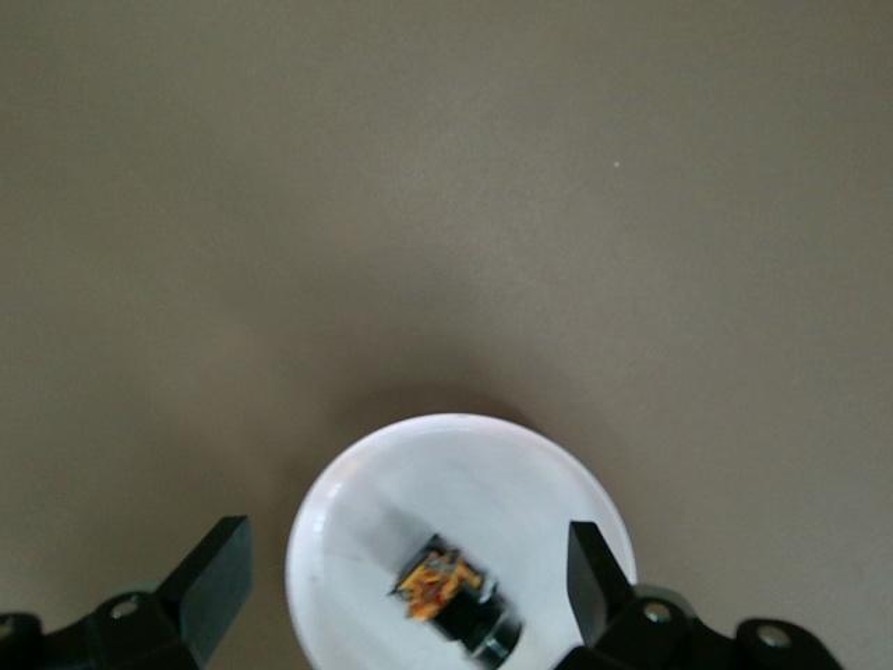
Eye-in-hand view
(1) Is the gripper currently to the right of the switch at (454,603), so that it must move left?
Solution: no
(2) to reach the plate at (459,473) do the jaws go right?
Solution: yes
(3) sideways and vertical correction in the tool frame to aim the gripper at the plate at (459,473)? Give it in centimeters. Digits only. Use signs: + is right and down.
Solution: [1.7, 2.9]
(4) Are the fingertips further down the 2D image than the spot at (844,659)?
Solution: no
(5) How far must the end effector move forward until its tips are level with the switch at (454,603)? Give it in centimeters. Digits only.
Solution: 9.5
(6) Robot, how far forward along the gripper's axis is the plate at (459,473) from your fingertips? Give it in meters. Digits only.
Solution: 0.125
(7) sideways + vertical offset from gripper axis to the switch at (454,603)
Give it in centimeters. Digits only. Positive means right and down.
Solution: [1.4, 8.5]
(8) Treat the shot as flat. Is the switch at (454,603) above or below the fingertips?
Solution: below
